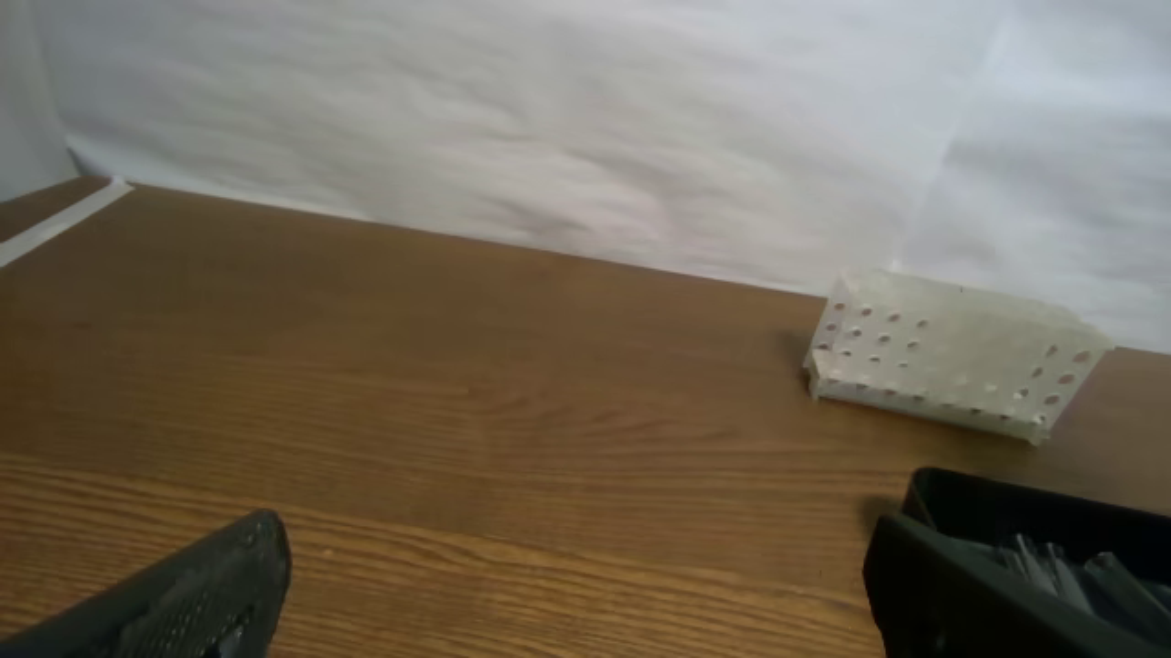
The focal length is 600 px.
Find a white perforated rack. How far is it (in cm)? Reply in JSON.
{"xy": [957, 355], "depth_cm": 45.0}
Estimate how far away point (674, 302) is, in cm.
57.7
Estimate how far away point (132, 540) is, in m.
0.28
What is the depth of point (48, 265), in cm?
47.2
